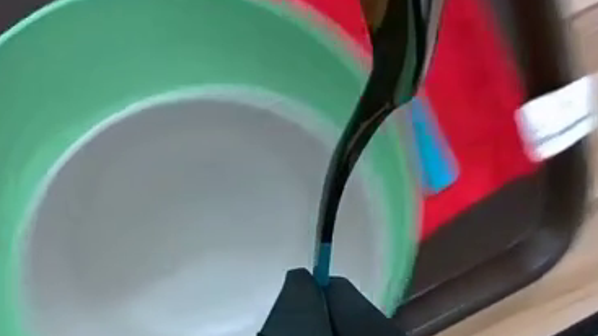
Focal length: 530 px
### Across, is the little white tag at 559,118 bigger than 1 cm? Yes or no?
yes

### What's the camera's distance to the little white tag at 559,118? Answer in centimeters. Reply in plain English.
The little white tag at 559,118 sits about 31.7 cm away.

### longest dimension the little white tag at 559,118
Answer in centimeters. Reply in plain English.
Approximately 5.2 cm.

